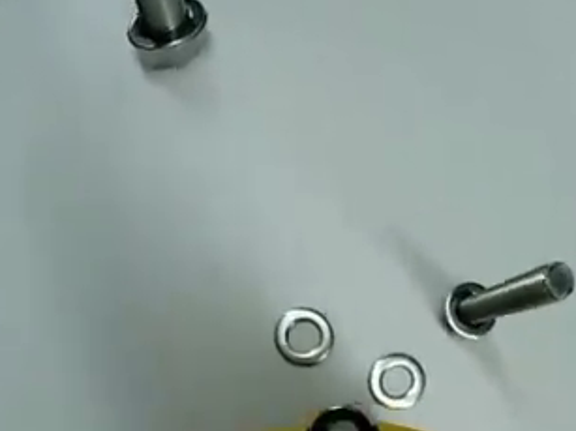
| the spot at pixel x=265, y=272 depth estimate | 136 millimetres |
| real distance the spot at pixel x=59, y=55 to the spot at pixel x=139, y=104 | 73 millimetres |
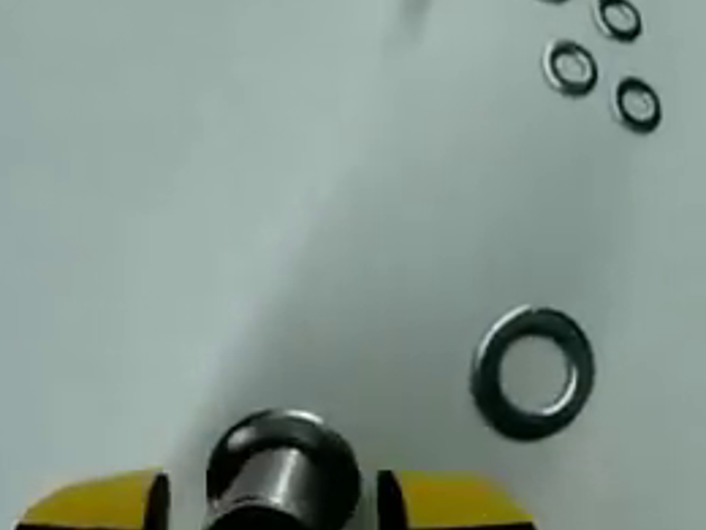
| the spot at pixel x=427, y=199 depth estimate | 157 millimetres |
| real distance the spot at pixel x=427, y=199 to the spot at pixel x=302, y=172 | 35 millimetres |
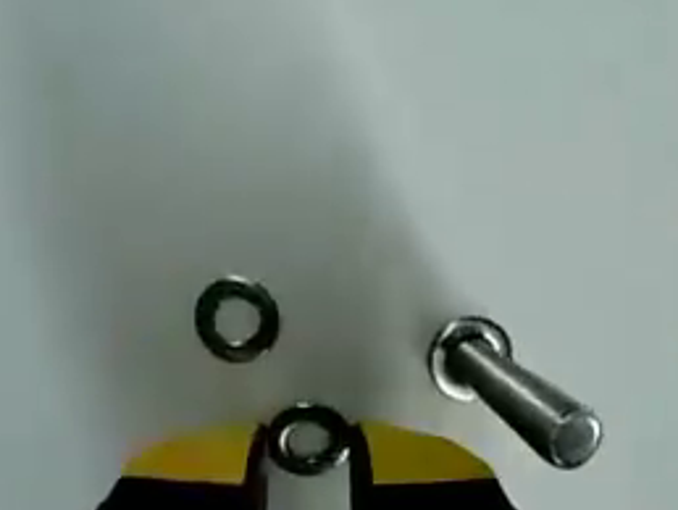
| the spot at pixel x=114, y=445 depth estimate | 125 millimetres |
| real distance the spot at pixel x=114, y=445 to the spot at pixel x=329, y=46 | 111 millimetres |
